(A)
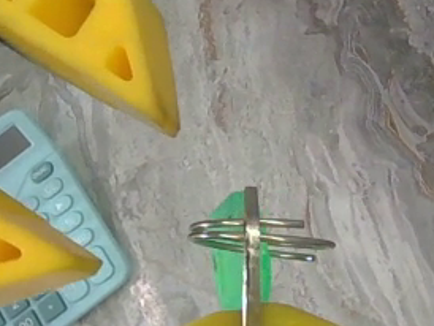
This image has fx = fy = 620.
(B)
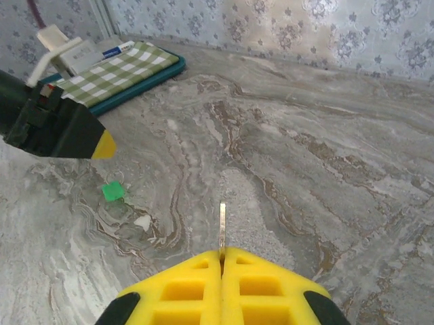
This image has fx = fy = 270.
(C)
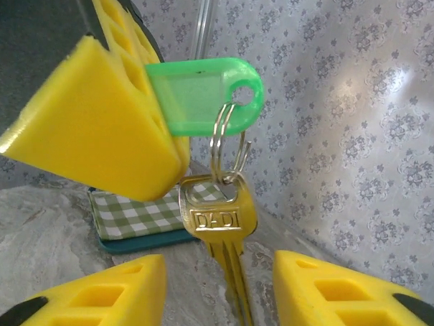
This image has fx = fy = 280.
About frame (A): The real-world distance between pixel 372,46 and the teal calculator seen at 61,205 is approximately 239 millimeters.
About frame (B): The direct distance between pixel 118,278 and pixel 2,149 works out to 341 millimeters.
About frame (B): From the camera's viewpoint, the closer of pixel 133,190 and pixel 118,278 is pixel 118,278.
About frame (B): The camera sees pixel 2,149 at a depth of 436 millimeters.
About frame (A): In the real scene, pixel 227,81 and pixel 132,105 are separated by 326 millimeters, point to point.
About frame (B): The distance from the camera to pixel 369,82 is 446 millimeters.
